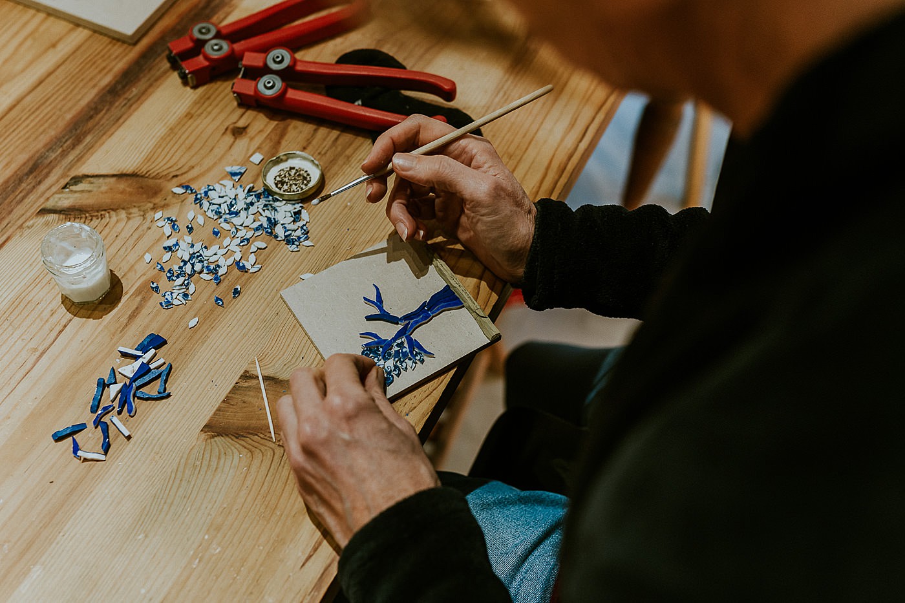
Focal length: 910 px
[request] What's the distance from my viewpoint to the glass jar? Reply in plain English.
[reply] The distance between the lens and the glass jar is 61.6 cm.
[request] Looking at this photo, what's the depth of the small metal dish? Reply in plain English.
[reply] The distance between the lens and the small metal dish is 69.1 cm.
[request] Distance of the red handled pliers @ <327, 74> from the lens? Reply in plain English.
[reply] The range from the camera to the red handled pliers @ <327, 74> is 72.7 cm.
